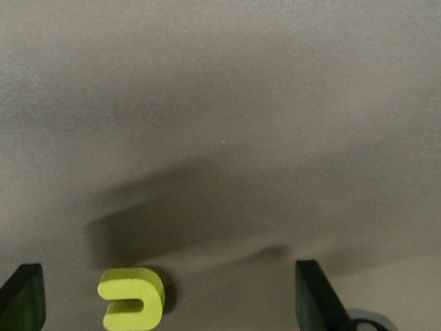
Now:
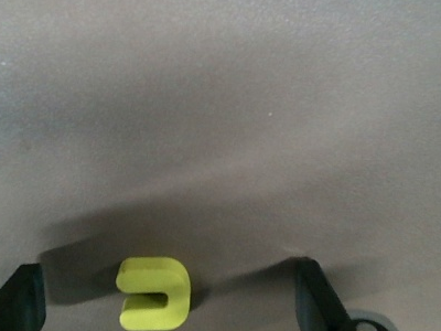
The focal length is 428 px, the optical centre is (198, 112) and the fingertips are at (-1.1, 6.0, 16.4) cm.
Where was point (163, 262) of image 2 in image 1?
[139, 272]
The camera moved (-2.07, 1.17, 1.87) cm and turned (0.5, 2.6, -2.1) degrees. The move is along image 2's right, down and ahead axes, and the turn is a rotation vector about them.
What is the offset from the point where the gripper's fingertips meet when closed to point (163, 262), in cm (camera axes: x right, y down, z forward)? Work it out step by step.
Match in image 1: (139, 272)
Lens distortion: small
With the camera's turn undone = (139, 272) rotated by (-0.5, -2.6, 2.1) degrees = (113, 275)
Disparity in x = 113 − 163 = -50 px
Pixels from centre = 113 − 198 = -85 px
Depth = (focal length × move right − pixels from centre × move ahead) / disparity = (428 × (-2.07) − (-85) × 1.87) / (-50) = (-885.96 − (-158.95)) / (-50) = -727.01 / (-50) = 14.5 cm
Right of the camera = (x − centre x) × depth / focal length = (163 − 198) × 14.5 / 428 = -1.2 cm
Down from the camera = (y − centre y) × depth / focal length = (262 − 112) × 14.5 / 428 = 5.1 cm
Offset = (right, down, depth) − fingertips = (-1.2, 5.1, 14.5) − (-1.1, 6.0, 16.4) = (-0.1, -0.9, -1.9) cm
If I closed now, would that point be between the fingertips? maybe
